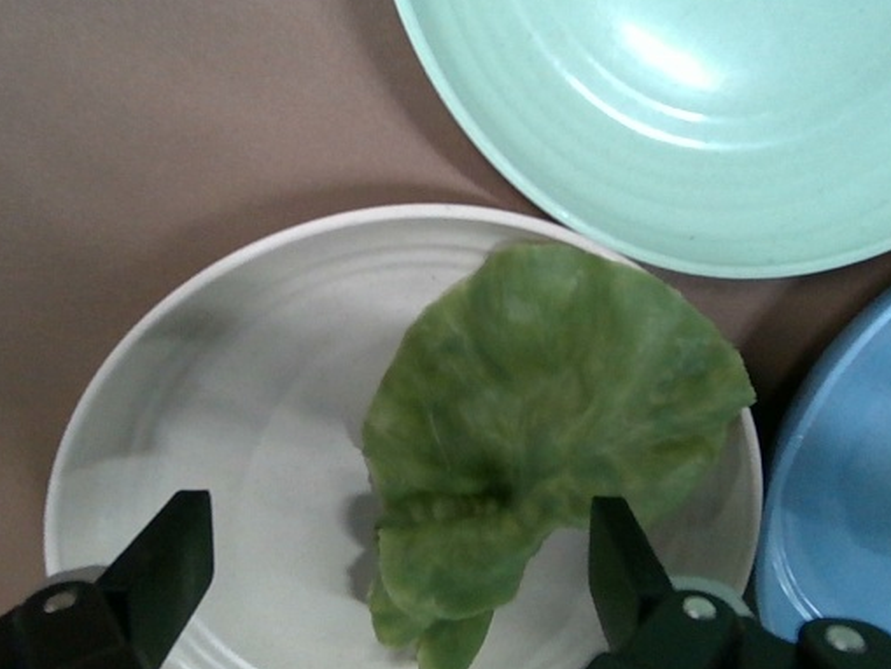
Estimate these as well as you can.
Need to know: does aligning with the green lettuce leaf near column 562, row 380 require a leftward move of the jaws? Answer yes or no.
no
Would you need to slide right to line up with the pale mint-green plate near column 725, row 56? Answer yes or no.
yes
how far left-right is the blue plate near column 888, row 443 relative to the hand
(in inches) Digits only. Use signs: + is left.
-6
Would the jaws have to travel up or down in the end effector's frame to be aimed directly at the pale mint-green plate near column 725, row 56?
up
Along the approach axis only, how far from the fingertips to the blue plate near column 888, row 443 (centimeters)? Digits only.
6
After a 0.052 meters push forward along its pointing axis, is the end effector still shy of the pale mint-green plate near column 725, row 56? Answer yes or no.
no
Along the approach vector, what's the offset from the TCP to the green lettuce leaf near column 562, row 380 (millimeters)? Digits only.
15
